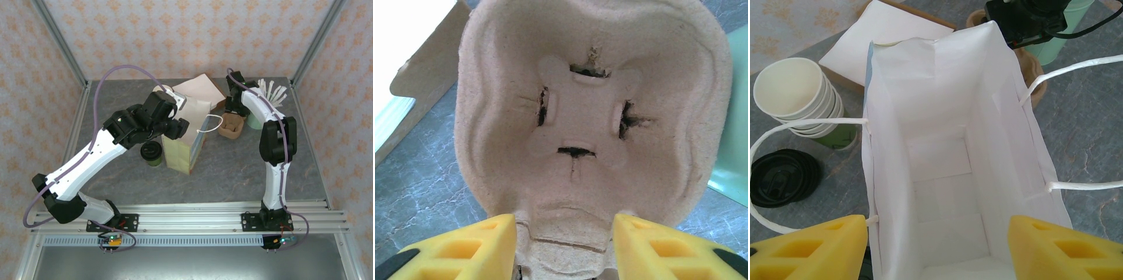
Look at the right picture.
How far do I need to slide sideways to line up with the loose black lid at <782, 175>? In inches, please. Roughly is fine. 10 inches to the left
Would lining up on the bag at <948, 76> mean heading right? Reply YES or NO. YES
What's the forward offset of the bag at <948, 76> from the fingertips along the tool axis? In inches, please. Roughly is fine. 7 inches
How far forward of the tool tip is the loose black lid at <782, 175>, along the tool axis? In inches, please. Roughly is fine. 9 inches
